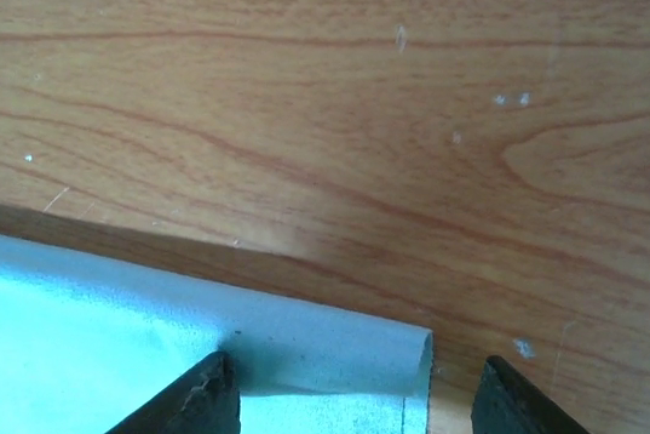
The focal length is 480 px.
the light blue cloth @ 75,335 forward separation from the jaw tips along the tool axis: 0.5 in
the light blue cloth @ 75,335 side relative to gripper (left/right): left
